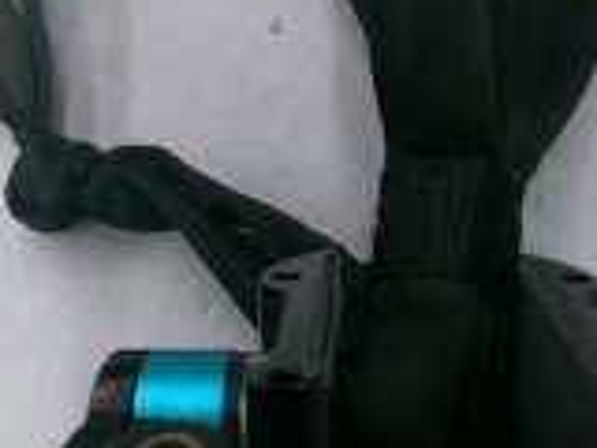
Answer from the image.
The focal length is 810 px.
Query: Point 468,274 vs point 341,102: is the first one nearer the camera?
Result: yes
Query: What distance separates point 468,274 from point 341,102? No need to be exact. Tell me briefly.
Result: About 5 centimeters, straight-line.
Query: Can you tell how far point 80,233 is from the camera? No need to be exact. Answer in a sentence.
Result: It's 13 centimeters away.
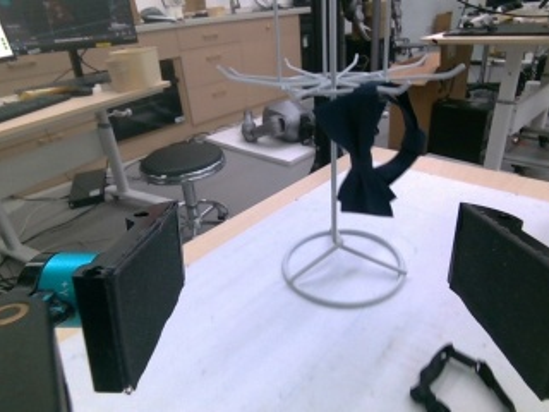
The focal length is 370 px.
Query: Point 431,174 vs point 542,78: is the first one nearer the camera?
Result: yes
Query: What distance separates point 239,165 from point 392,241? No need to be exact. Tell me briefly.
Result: About 199 centimeters, straight-line.
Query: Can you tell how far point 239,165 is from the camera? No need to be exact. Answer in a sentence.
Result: It's 239 centimeters away.
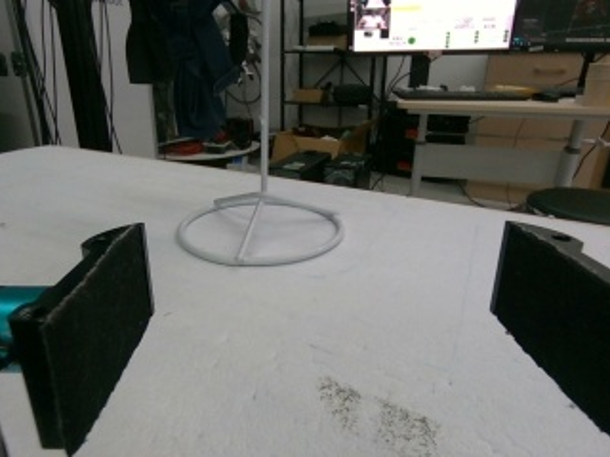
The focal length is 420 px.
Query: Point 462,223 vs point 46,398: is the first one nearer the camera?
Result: no
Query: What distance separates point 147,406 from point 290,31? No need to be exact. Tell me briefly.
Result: About 334 centimeters, straight-line.
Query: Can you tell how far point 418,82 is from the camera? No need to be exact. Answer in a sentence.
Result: It's 176 centimeters away.
